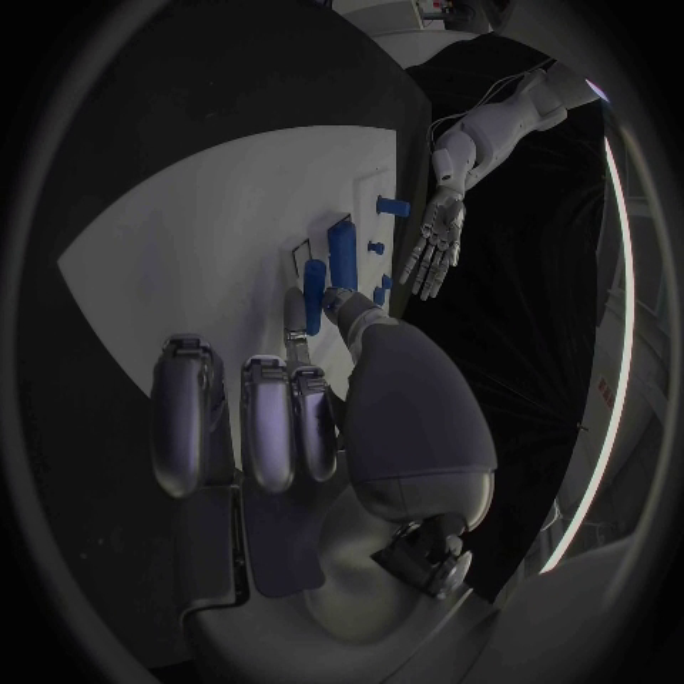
Comparing the spot at column 345, row 358 with the spot at column 301, row 147, the nearer to the camera is the spot at column 301, row 147.
The block at column 342, row 252 has a depth from the camera of 154 millimeters.
The spot at column 294, row 231 and the block at column 342, row 252 are 42 millimeters apart.
Straight-line distance, the spot at column 469, row 289 to the spot at column 311, row 234: 795 millimeters.
Measured from the camera, the spot at column 344, row 188 is 173 millimeters away.
Looking through the camera, the spot at column 294, row 231 is about 136 millimeters away.
Subtracting the depth of the spot at column 311, row 234 from that of the spot at column 469, row 289 gives 542 millimeters.
